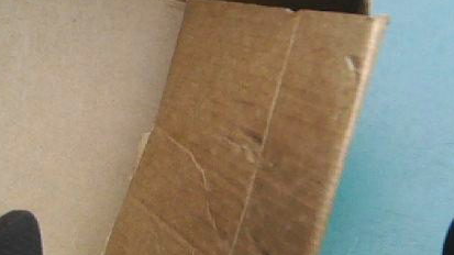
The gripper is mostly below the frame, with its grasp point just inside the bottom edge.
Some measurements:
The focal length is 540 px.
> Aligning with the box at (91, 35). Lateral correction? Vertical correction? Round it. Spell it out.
Left seven centimetres / up two centimetres
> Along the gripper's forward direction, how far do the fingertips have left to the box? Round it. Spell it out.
Fifteen centimetres
